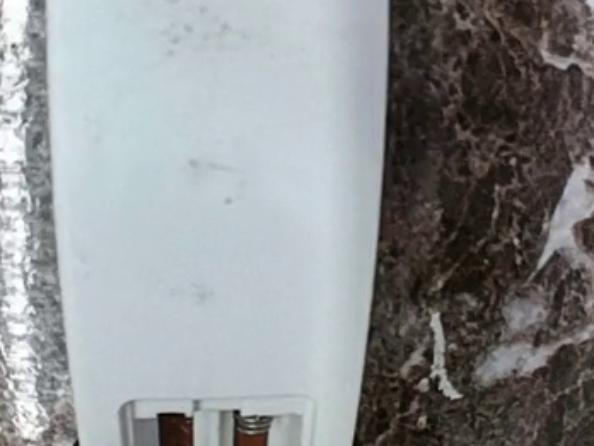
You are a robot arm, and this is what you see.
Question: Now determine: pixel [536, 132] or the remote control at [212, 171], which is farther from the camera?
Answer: Pixel [536, 132].

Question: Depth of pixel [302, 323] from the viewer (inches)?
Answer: ~2.6 inches.

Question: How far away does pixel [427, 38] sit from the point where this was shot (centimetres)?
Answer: ~9.0 centimetres.

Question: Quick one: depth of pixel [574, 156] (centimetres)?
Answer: ~9.6 centimetres.

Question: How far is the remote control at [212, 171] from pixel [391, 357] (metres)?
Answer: ~0.055 metres.

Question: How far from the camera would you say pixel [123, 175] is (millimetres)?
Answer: ~59 millimetres.

